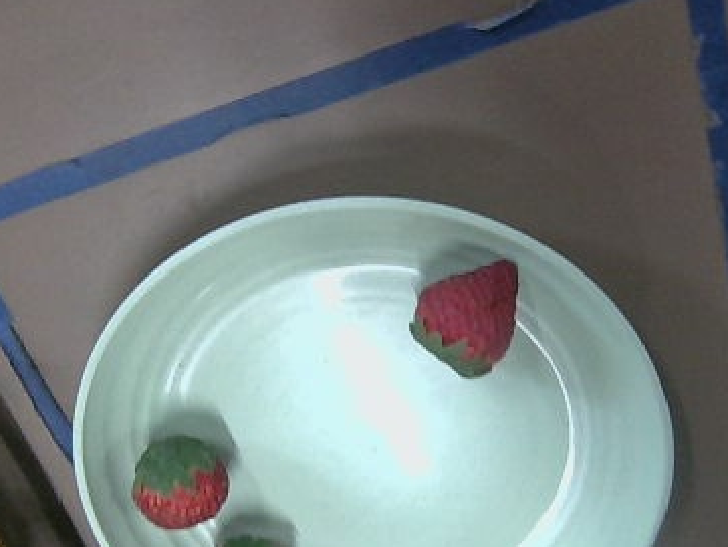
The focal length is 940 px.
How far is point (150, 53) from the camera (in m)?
0.270
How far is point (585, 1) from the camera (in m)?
0.259
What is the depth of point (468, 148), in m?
0.281
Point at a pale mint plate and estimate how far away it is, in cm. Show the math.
Pixel: (620, 475)
Opposite edges: (73, 448), (672, 448)
Size in pixels = 672 − 73 = 599 px
Real size ≈ 19.6 cm
Distance from the camera = focal length × real size / size in pixels = 940 × 19.6 / 599 = 30.8 cm
